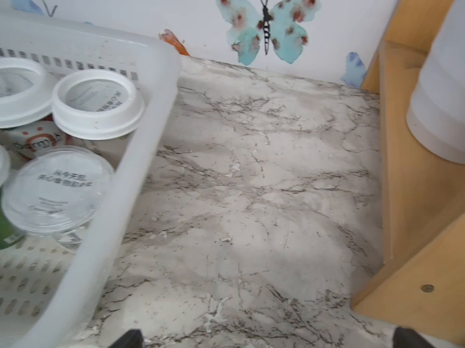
The lateral offset of the lid seen at (x=56, y=190) from the gripper fingertips is 6.2 in left.
Ignoring sideways offset, the lid seen at (x=56, y=190) is ahead of the fingertips along the tool axis by 4.5 in.
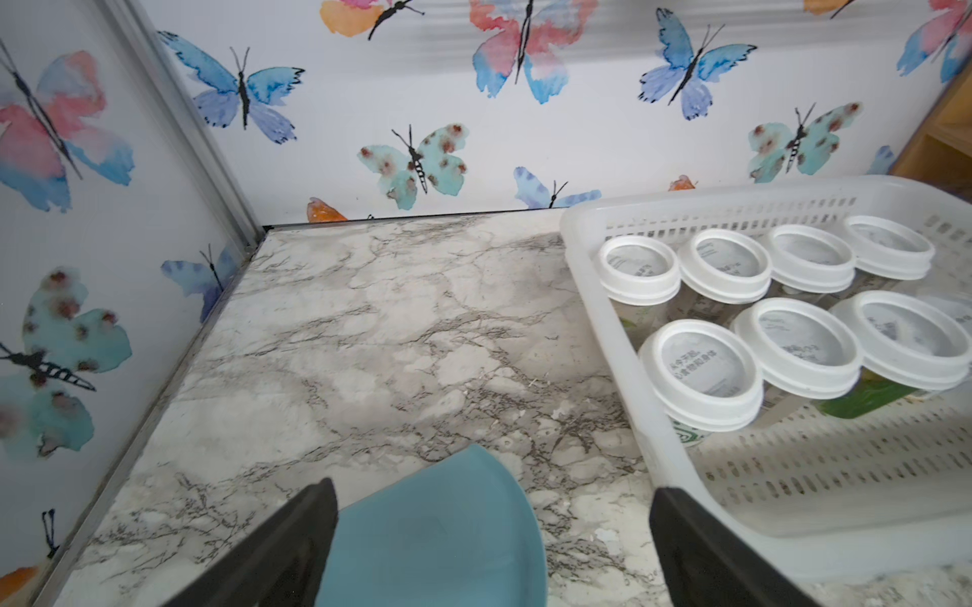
The lateral offset of the blue scoop from the gripper fingertips is 1.3 in left.
Ignoring sideways offset, the white basket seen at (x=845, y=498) is ahead of the fingertips along the tool axis by 3.7 in.
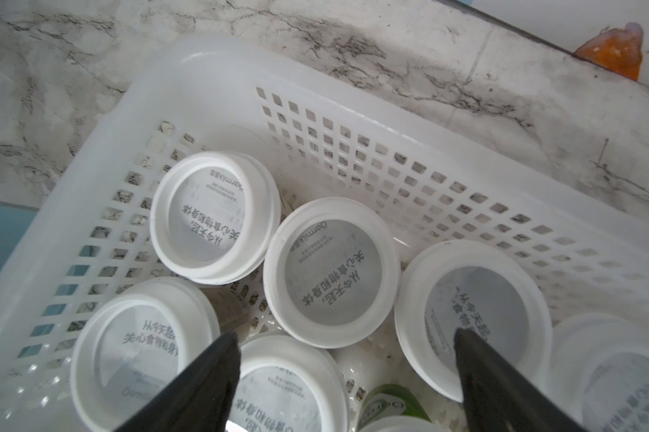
Ignoring sideways offset, the lid seen at (x=330, y=266) is ahead of the fingertips along the tool axis by 1.5 in.
